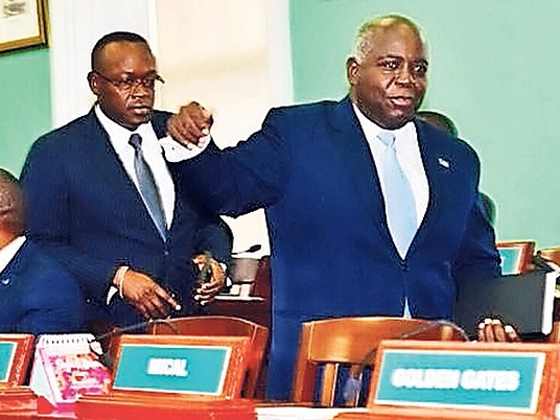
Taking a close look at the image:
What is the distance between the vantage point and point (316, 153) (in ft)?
9.30

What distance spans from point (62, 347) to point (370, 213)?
28.7 inches

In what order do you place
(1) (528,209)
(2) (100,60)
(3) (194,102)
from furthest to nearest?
(1) (528,209)
(2) (100,60)
(3) (194,102)

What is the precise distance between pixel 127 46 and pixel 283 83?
2879 millimetres

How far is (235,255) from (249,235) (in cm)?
114

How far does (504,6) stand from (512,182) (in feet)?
2.30

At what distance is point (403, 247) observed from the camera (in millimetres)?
2823

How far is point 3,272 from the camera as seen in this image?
3020 millimetres

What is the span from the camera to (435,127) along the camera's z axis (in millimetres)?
3077

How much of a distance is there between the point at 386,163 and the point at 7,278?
82 centimetres

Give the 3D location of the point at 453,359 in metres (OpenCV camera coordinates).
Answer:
(0.19, 0.17, 1.58)

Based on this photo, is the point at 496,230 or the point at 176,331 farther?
the point at 496,230

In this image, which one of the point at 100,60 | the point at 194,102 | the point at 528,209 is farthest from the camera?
the point at 528,209

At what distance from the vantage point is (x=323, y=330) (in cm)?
245

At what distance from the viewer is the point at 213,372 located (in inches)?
76.0

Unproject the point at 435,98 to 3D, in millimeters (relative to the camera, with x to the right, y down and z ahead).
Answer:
(639, -458, 5837)

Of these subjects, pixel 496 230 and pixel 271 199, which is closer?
pixel 271 199

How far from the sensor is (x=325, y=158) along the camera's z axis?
2.83 metres

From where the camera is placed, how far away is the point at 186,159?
2.69 m

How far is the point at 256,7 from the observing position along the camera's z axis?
636 centimetres

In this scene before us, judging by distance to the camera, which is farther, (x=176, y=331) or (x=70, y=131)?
(x=70, y=131)

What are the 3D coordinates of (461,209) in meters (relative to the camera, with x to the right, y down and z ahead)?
(0.37, 0.00, 2.89)

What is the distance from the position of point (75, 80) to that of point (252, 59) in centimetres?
105
